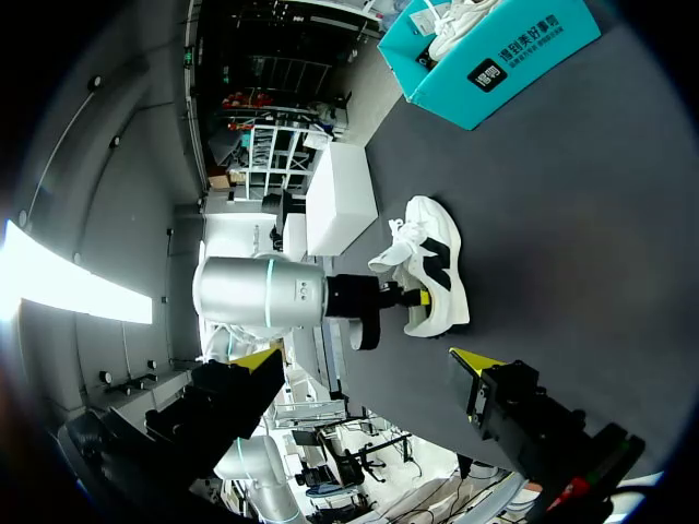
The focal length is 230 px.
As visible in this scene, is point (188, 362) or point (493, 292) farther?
point (188, 362)

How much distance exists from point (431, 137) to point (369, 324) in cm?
44.3

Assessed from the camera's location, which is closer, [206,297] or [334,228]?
[206,297]

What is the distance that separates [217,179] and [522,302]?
5349mm

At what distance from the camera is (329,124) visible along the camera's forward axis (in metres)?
3.031

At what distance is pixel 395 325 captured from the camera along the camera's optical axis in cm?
63.0

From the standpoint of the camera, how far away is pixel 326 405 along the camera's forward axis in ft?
6.499

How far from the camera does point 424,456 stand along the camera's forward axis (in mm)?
1528

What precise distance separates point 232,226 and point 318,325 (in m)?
5.154

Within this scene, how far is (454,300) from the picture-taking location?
0.392 meters

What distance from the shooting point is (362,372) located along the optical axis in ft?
2.776

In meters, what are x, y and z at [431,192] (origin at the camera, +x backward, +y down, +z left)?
(-0.484, -0.172, -0.149)

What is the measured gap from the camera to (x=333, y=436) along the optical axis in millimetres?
3990

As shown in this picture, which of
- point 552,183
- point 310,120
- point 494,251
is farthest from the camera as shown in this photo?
point 310,120

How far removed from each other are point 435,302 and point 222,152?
3847 mm

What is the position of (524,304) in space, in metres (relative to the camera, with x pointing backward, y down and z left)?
(-0.295, 0.056, -0.250)

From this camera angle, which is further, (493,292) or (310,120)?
(310,120)

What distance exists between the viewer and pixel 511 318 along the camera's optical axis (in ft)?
1.039

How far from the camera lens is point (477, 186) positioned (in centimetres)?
37.0

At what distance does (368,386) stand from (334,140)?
3664mm

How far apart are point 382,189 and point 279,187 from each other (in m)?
4.681

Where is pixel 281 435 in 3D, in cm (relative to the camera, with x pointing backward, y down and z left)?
(-380.3, 365.2, 185.6)

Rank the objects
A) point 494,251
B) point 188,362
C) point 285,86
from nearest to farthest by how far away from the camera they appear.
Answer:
point 494,251, point 188,362, point 285,86
